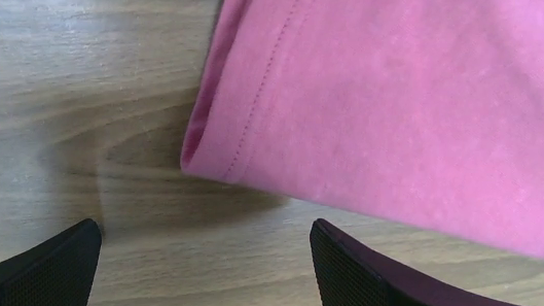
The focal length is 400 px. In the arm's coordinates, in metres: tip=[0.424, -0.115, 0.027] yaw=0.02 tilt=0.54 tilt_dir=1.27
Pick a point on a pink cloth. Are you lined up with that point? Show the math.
Pink cloth: at (373, 85)
Spot straight below the gripper: (198, 216)
Offset right in the picture: about 0.066 m
Offset up in the picture: about 0.050 m
Picture right, in the arm's axes = (cos(yaw), sin(yaw)) = (cos(0.02), sin(0.02)) = (1.000, 0.020)
Picture up, in the arm's axes = (-sin(yaw), cos(yaw)) = (-0.020, 1.000)
Move = offset right * picture right + offset up * picture up = 0.066 * (1.000, 0.020) + 0.050 * (-0.020, 1.000) = (0.065, 0.051) m
New position = tip + move = (0.424, -0.115) + (0.065, 0.051) = (0.489, -0.064) m
Length of the move = sqrt(0.065^2 + 0.051^2) = 0.083 m
Lined up (within 0.02 m)? 0.083 >= 0.02, so no
